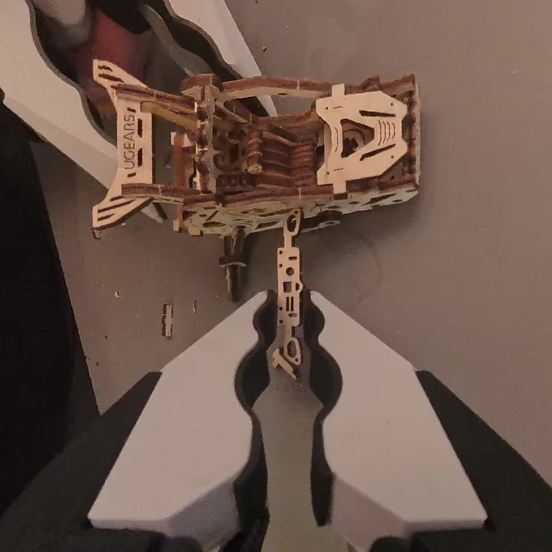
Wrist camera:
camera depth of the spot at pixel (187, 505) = 6.1 centimeters
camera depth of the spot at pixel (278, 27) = 19.8 centimeters
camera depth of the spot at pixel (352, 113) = 14.1 centimeters
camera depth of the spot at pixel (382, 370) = 9.1 centimeters
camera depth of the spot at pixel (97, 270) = 28.7 centimeters
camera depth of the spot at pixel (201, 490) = 6.3 centimeters
